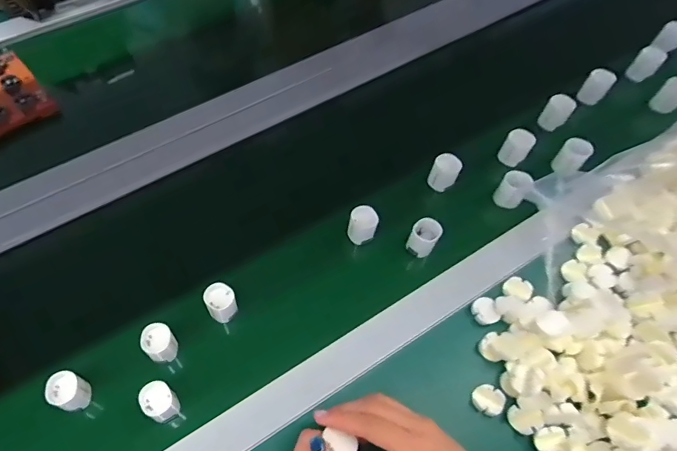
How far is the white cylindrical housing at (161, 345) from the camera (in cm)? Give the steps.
Edge pixels: (158, 322), (158, 363)
Real size ~ 4.1 cm
Apparent size = 363 - 322 = 41 px
Focal length ~ 430 px
Depth = focal length * real size / apparent size = 430 * 4.1 / 41 = 43.0 cm
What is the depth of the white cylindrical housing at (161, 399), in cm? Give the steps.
Edge pixels: (148, 383), (168, 421)
Real size ~ 4.1 cm
Apparent size = sqrt((168 - 148)**2 + (421 - 383)**2) = 43 px
Depth = focal length * real size / apparent size = 430 * 4.1 / 43 = 41.0 cm
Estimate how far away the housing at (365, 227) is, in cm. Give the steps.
Edge pixels: (362, 205), (361, 244)
Real size ~ 4.6 cm
Apparent size = sqrt((362 - 361)**2 + (244 - 205)**2) = 39 px
Depth = focal length * real size / apparent size = 430 * 4.6 / 39 = 50.7 cm
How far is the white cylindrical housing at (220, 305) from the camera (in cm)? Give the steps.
Edge pixels: (212, 283), (230, 320)
Real size ~ 4.4 cm
Apparent size = sqrt((230 - 212)**2 + (320 - 283)**2) = 41 px
Depth = focal length * real size / apparent size = 430 * 4.4 / 41 = 46.1 cm
